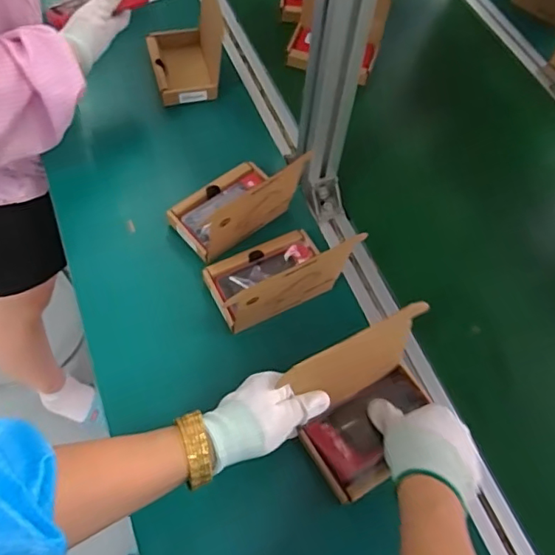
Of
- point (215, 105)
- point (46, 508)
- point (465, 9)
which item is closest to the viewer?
point (46, 508)

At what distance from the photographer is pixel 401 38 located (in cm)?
108.3

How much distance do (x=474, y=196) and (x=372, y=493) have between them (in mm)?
748

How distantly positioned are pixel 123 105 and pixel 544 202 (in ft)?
2.541

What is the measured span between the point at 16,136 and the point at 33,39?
11.0 centimetres

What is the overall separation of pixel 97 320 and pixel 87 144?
28.9 cm

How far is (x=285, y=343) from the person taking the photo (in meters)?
0.611

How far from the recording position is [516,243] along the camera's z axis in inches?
41.38

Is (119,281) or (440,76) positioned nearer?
(119,281)

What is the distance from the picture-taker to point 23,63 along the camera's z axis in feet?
1.885

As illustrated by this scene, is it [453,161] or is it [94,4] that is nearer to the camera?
[94,4]

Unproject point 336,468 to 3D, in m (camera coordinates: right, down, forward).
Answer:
(0.057, 0.184, 0.517)

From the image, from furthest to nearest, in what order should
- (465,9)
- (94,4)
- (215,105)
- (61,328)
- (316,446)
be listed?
(61,328)
(465,9)
(215,105)
(94,4)
(316,446)

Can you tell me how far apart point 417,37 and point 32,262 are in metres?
0.842

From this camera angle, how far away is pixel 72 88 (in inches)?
23.40

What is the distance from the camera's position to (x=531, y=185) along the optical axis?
1017mm

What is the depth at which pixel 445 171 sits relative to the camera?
110.6 centimetres

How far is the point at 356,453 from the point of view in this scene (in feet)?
1.697

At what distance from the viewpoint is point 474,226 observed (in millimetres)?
1093

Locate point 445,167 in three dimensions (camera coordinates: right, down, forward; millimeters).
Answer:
(347, -228, 1105)

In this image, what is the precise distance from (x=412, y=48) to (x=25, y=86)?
0.785m

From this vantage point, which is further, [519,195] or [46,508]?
[519,195]

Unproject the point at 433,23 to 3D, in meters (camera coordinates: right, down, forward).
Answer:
(0.309, -0.502, 1.056)
